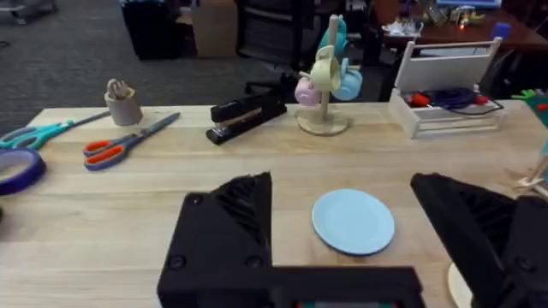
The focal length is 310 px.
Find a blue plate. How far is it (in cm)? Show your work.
Pixel: (353, 219)
Endpoints: (312, 208), (392, 235)
Apparent span = √((392 − 312)² + (235 − 208)²) = 84 px
Actual span ≈ 11.3 cm
Depth = focal length × actual span / apparent span = 310 × 11.3 / 84 = 41.7 cm
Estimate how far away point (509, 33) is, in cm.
132.1
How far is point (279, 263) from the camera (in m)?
0.401
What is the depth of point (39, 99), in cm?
247.3
